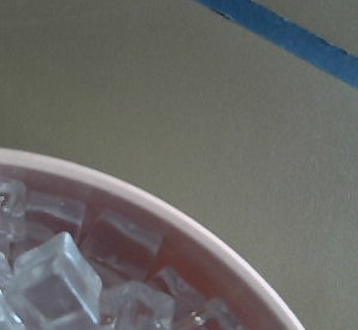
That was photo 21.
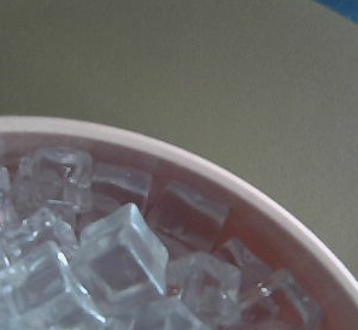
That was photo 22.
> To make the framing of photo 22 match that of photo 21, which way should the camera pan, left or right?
right
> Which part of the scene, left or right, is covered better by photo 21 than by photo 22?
right
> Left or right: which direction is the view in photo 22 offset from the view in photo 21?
left
